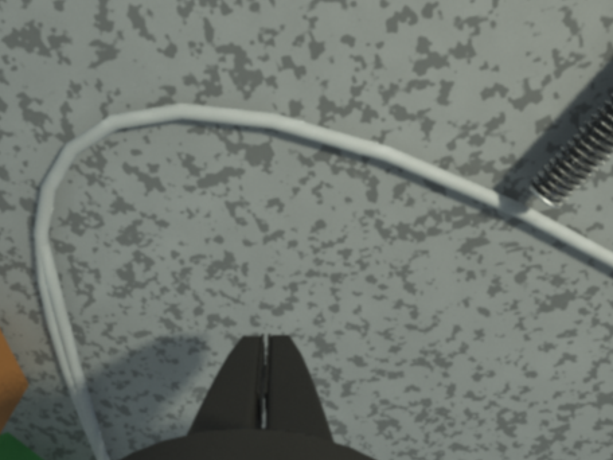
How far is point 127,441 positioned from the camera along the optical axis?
231 millimetres

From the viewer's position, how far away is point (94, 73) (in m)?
0.14

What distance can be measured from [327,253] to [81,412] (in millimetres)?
117

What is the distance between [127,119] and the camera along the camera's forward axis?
146mm

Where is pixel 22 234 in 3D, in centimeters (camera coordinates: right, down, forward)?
(-8.5, 0.1, 17.5)

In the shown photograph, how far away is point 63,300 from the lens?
187 millimetres

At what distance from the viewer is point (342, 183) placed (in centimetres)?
15.6

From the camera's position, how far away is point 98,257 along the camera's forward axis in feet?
0.58

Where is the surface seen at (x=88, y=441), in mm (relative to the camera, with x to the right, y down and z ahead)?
(-87, 84, 234)

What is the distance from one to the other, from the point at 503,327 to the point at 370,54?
0.314 feet

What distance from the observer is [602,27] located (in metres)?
0.13

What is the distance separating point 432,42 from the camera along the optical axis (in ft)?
0.43

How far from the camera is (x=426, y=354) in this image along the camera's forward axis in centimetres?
19.0

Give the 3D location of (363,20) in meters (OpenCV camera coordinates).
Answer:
(0.013, -0.047, 0.131)

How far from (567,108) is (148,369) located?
15.6 centimetres
